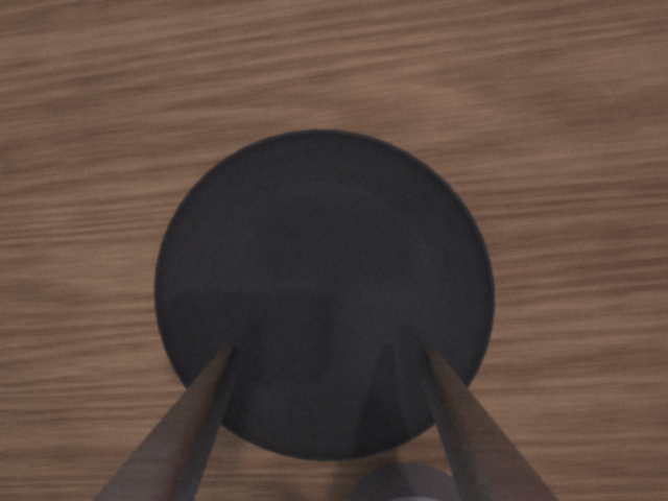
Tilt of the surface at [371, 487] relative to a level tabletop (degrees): 90
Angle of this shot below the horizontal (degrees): 82
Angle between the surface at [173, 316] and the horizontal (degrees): 27
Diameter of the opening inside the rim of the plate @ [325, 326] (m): 0.152
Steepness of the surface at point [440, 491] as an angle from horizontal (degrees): 90
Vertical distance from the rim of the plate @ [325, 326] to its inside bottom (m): 0.009
